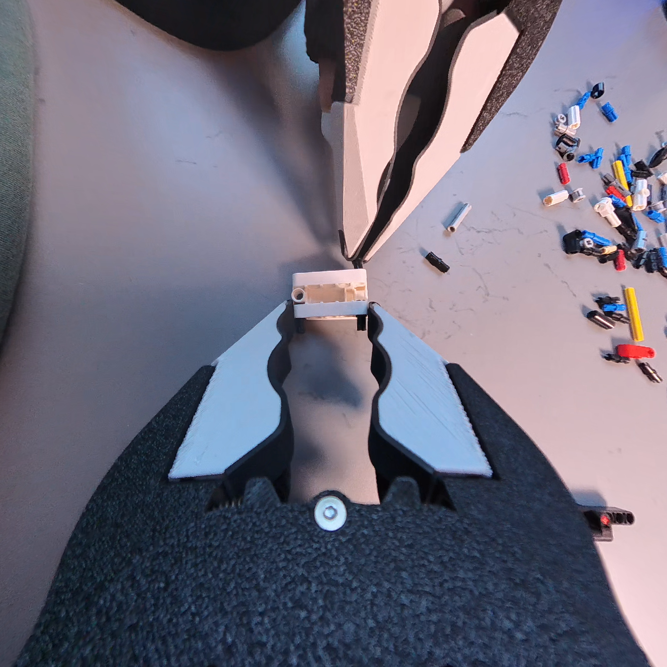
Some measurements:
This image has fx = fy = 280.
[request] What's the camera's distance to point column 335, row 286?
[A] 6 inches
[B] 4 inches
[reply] [A] 6 inches
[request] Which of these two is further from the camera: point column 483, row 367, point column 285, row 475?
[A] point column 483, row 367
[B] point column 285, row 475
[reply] [A] point column 483, row 367
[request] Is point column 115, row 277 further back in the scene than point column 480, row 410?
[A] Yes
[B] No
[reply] [A] Yes
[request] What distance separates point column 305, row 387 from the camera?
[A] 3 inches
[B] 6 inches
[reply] [B] 6 inches
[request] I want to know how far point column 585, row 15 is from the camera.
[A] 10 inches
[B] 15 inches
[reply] [A] 10 inches
